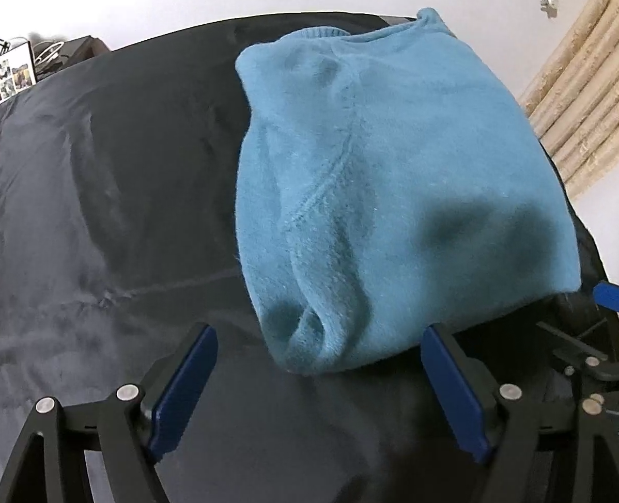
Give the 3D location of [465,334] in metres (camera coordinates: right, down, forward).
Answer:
(0.111, 0.060, 0.203)

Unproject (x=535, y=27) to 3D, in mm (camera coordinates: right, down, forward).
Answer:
(658, -655, 579)

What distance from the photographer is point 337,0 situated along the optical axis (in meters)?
0.633

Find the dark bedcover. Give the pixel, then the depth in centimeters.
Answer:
(67, 226), 20.2 centimeters

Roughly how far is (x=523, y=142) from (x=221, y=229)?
222 millimetres

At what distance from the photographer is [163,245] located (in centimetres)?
20.7

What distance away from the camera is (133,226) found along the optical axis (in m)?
0.211

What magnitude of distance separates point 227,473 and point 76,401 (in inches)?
4.51

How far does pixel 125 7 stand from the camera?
58.3cm

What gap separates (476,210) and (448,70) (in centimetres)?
14.5

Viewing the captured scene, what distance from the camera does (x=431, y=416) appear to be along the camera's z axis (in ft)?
0.594

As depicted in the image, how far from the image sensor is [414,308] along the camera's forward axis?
6.05 inches

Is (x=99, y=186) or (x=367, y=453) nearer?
(x=367, y=453)

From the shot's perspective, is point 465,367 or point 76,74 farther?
point 76,74

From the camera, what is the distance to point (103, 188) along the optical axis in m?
0.220

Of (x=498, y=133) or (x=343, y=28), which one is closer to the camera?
(x=498, y=133)

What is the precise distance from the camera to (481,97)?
19.8 cm

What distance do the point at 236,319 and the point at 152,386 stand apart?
11.6cm
